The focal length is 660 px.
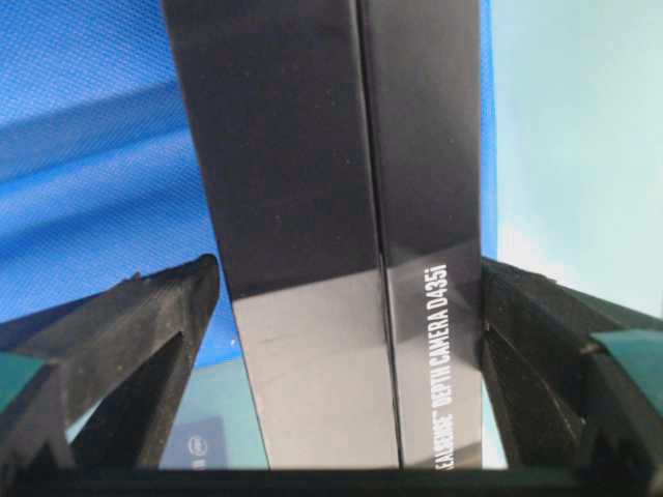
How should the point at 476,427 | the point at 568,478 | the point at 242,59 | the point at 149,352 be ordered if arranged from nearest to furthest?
the point at 568,478
the point at 242,59
the point at 149,352
the point at 476,427

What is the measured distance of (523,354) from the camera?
11.5cm

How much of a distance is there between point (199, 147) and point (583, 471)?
77 millimetres

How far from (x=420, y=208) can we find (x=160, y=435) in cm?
6.9

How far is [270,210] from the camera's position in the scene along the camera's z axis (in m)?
0.12

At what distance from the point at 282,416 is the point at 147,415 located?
0.03 metres

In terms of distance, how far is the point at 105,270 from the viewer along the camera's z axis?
215mm

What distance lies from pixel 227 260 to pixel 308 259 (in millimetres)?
15

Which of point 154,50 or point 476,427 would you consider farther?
point 154,50

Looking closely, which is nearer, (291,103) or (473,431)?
(291,103)

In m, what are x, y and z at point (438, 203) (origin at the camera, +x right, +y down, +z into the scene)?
(0.022, -0.008, 0.123)

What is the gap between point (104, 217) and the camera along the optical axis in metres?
0.21

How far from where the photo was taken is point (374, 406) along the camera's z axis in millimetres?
141

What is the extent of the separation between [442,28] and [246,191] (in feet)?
0.14

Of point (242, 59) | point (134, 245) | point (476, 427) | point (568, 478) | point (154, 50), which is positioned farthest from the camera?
point (134, 245)

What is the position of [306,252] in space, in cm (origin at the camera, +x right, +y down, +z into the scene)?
(-0.3, 0.2, 12.2)

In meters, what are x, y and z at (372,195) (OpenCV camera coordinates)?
(0.009, -0.009, 0.120)

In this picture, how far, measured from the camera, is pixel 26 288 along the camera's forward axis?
0.21 meters

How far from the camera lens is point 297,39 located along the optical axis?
4.16 inches

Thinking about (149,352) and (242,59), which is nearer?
(242,59)

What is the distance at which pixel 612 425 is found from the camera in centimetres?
8.7

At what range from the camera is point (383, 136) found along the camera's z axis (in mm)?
115
